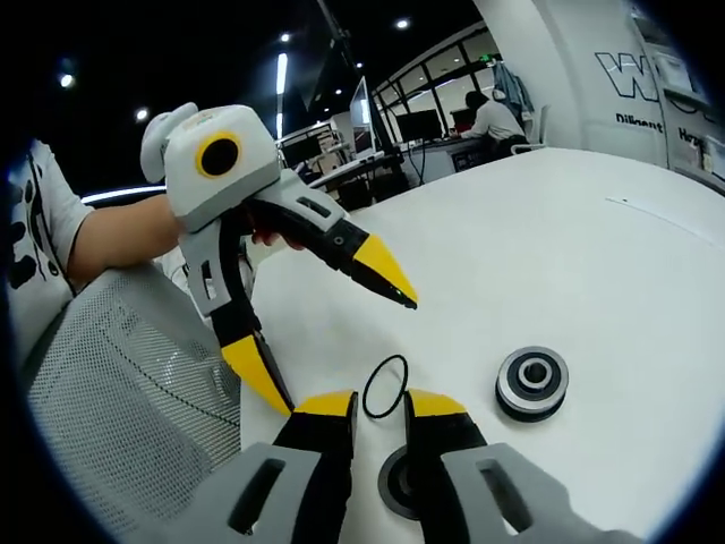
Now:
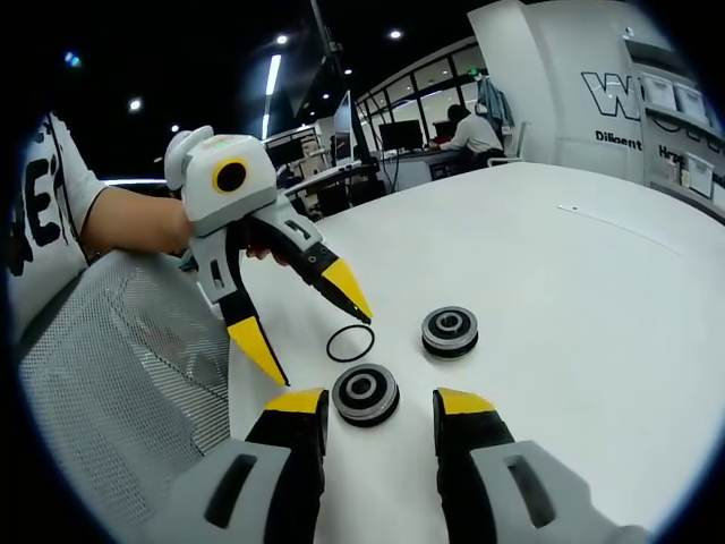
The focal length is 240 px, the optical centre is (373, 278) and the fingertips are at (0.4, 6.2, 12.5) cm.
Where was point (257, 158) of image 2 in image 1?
[251, 130]
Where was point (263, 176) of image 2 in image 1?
[260, 151]
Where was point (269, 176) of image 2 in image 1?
[268, 151]
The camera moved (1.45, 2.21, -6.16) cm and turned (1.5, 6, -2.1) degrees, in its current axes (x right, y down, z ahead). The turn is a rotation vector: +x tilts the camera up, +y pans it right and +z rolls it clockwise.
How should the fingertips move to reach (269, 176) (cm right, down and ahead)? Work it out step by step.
Match in image 1: (268, 151)
Lens distortion: too large to triangulate
Depth ≈ 15.8 cm
Right of the camera ≈ -7.9 cm
Down from the camera ≈ -7.8 cm
From the fingertips = (right, down, depth) - fingertips = (-7.9, -7.8, 15.8) - (0.4, 6.2, 12.5) = (-8.3, -14.0, 3.3) cm
Would the fingertips close on that exact spot? no
